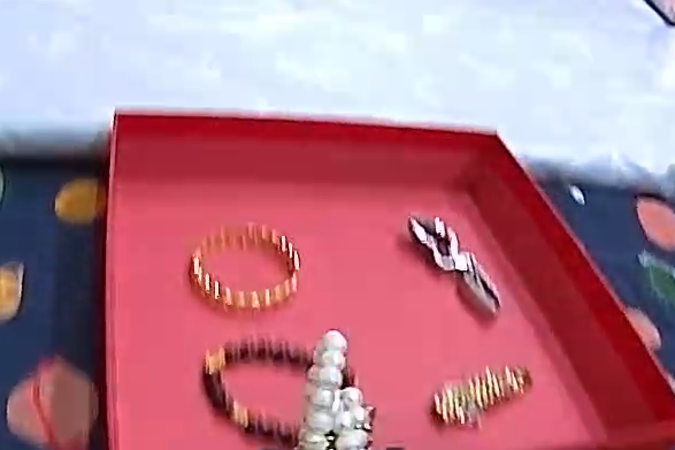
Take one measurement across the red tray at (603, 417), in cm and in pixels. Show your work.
True span ~ 25.5 cm
Opposite edges: (106, 335), (621, 305)
Span in the image = sqrt((621 - 106)**2 + (335 - 305)**2) = 516 px
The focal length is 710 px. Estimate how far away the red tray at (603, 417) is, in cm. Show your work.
Distance = focal length * true span / span in the image = 710 * 25.5 / 516 = 35.1 cm
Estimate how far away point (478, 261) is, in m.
0.420
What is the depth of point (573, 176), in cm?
49.4
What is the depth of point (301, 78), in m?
0.479
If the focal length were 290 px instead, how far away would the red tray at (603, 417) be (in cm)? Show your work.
Distance = focal length * true span / span in the image = 290 * 25.5 / 516 = 14.3 cm
